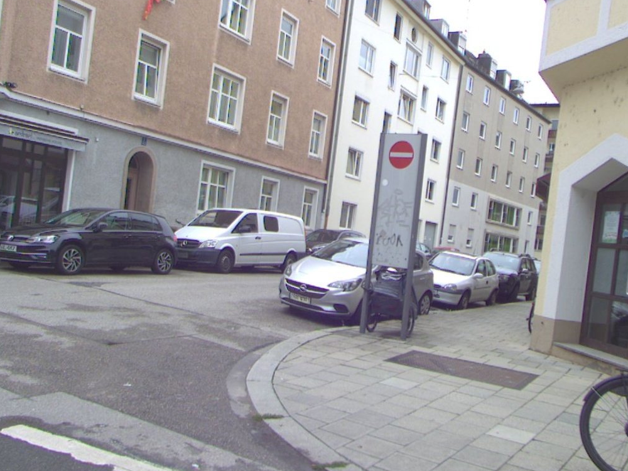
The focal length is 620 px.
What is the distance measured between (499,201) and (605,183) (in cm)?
4616

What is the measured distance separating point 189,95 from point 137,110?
244 cm

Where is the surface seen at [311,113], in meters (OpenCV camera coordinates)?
(-0.08, -5.44, 28.80)

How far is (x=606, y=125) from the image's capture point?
8182 millimetres

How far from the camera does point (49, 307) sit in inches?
346

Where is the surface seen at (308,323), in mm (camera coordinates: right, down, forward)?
(-85, 1415, 10381)

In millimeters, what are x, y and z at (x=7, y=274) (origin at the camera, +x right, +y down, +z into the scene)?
(-5650, 707, 11606)

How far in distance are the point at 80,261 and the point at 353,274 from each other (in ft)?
19.3

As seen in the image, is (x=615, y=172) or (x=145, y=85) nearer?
(x=615, y=172)

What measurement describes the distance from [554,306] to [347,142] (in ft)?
77.9

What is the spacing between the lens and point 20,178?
17.1 meters

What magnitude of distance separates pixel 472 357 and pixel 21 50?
1437cm

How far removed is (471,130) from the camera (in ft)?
155

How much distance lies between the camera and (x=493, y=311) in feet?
48.7

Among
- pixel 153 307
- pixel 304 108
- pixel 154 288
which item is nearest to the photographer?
pixel 153 307

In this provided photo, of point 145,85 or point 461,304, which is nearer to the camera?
point 461,304

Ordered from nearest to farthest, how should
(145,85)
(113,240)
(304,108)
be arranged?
(113,240), (145,85), (304,108)

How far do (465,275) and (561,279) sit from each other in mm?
7003

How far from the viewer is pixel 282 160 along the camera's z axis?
89.2ft

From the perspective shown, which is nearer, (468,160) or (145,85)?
(145,85)

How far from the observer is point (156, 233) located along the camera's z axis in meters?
14.6

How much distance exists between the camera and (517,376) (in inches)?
286

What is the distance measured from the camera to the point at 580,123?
8743mm
